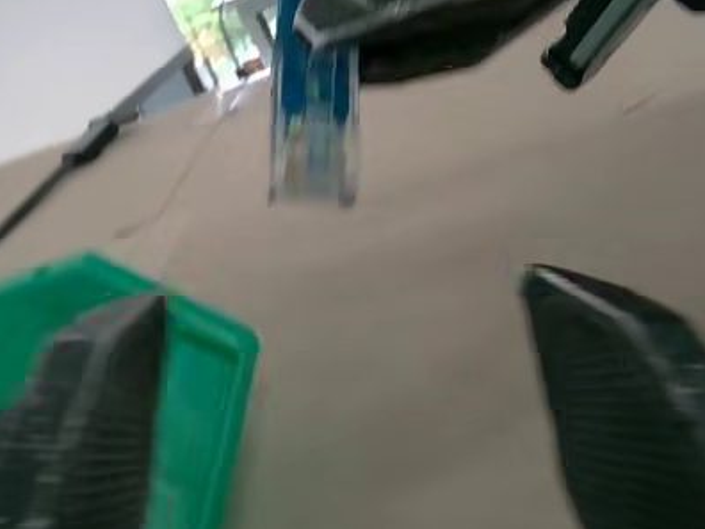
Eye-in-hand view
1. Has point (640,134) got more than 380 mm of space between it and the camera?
No.
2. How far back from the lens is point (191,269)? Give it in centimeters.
36
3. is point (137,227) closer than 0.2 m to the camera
No.
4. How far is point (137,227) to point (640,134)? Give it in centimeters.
29
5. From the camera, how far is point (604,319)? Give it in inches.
3
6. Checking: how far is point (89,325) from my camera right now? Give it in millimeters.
83
